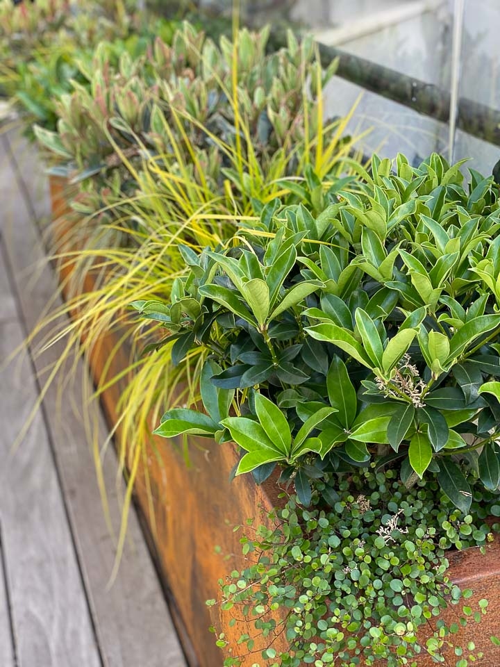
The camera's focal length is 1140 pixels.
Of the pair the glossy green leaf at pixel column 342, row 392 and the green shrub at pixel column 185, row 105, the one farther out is the green shrub.
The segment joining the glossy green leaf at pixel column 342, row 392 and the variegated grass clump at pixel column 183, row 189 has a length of 0.63 meters.
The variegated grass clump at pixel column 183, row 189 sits 1.78 meters from the camera.
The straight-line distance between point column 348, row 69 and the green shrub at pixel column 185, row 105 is 0.38 meters.
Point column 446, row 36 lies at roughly 1.79 meters from the camera.
